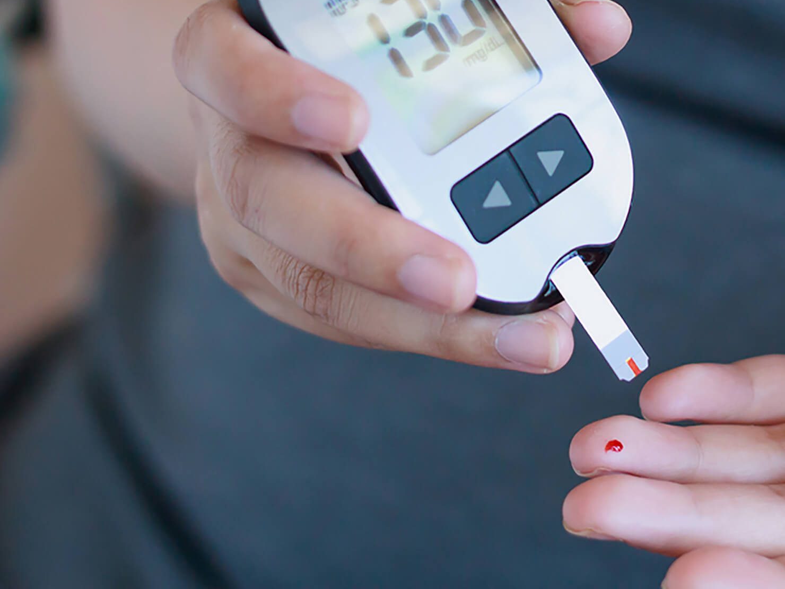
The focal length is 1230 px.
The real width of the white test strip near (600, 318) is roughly 0.7 centimeters.
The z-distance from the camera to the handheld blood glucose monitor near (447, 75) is 23.1 centimeters.
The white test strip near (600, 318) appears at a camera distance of 23.2 centimeters.
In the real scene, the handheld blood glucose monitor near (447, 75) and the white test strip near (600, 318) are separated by 5.4 centimeters, point to point.
